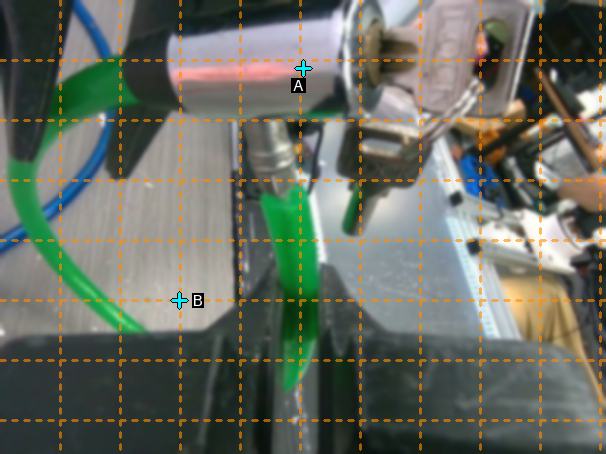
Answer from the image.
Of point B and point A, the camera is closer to point A.
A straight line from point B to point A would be 33 centimetres long.
